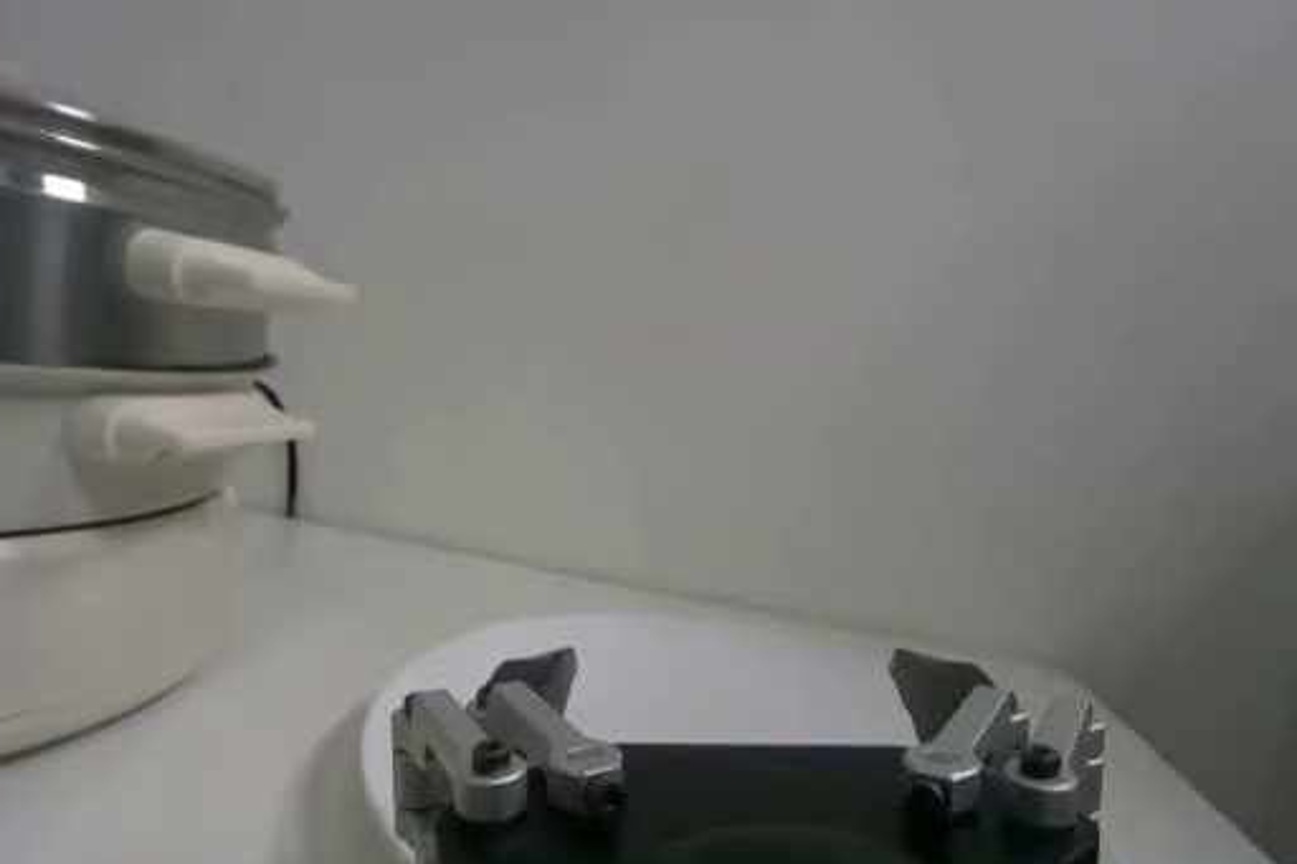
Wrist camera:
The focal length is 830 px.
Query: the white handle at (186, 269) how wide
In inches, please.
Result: Looks like 0.9 in.
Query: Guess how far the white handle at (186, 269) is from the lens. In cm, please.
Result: Close to 29.3 cm.
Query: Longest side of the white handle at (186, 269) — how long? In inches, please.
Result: Estimated 3.5 in.
